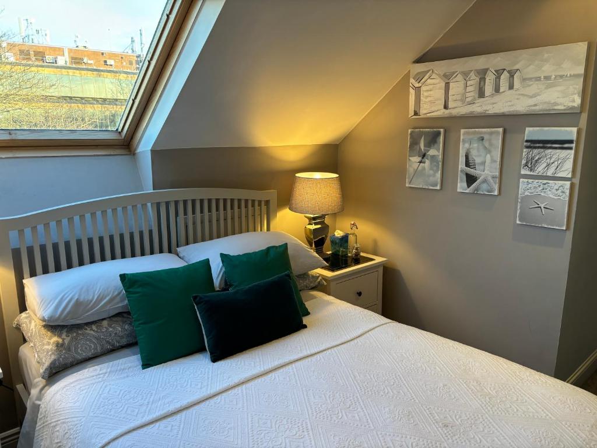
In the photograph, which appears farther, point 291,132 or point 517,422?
point 291,132

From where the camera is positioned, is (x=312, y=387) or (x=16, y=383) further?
(x=16, y=383)

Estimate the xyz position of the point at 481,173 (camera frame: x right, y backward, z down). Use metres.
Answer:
(1.03, -2.59, -0.29)

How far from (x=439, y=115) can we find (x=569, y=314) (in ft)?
4.35

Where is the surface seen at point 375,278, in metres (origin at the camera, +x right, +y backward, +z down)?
(0.51, -3.07, 0.37)

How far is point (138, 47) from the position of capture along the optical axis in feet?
7.34

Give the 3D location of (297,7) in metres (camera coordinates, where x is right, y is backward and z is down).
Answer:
(-0.01, -1.99, -0.94)

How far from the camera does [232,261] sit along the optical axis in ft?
7.23

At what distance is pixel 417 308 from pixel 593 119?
1523mm

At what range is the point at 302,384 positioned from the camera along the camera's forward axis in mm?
1645

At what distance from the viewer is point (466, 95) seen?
102 inches

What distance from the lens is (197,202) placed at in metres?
2.60

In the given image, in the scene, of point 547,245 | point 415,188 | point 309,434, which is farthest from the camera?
point 415,188

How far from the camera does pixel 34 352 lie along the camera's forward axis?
180 cm

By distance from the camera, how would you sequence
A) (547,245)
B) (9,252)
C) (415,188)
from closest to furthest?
(9,252), (547,245), (415,188)

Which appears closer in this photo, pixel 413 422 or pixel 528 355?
pixel 413 422

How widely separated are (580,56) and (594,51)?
6 centimetres

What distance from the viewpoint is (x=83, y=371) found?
1704 millimetres

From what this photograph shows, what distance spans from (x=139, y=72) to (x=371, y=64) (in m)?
1.28

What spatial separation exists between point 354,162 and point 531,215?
1.27m

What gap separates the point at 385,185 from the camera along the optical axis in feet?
10.2

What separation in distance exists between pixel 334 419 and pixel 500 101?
1.88 metres

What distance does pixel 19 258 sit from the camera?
6.93 feet
